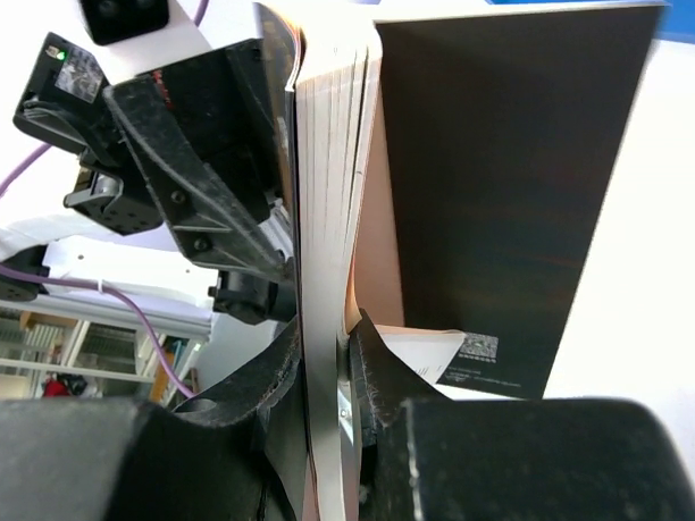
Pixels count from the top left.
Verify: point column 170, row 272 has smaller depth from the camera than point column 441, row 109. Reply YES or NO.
NO
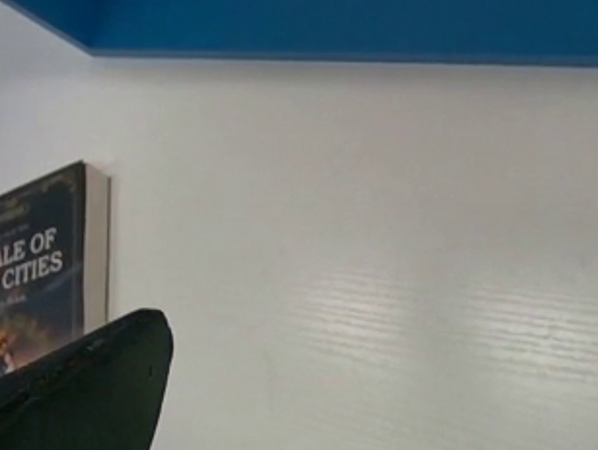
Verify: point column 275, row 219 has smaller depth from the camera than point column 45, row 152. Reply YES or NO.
YES
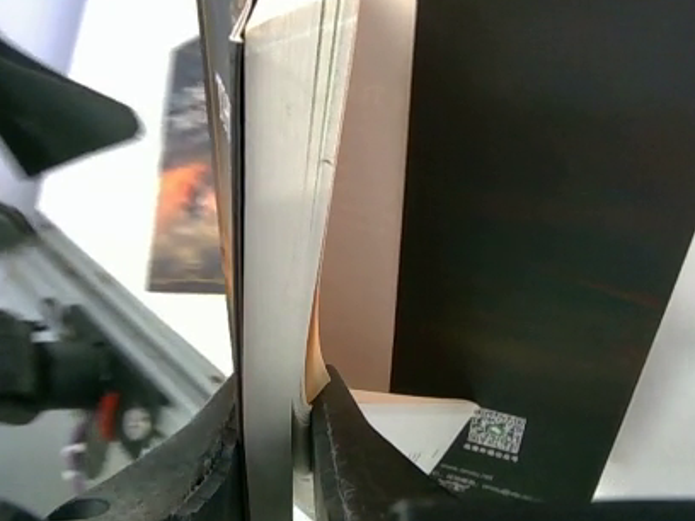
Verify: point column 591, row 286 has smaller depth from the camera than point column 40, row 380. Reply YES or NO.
YES
